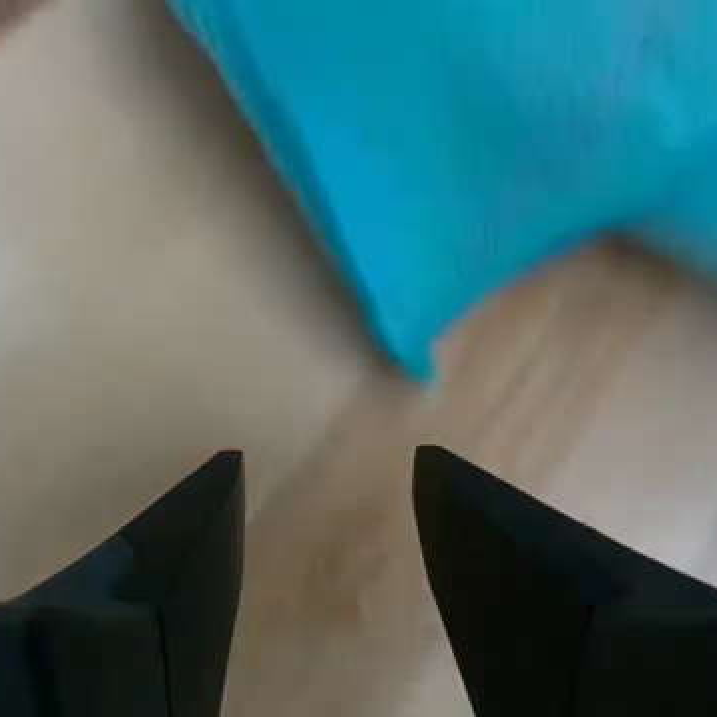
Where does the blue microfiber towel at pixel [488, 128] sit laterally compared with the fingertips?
Right by 1.2 in.
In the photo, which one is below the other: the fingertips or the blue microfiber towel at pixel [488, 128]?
The fingertips.
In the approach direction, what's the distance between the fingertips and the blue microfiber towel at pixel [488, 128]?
About 1.0 in.
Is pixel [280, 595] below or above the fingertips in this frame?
Below.
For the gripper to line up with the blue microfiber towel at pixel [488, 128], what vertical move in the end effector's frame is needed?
Up by 2.2 in.
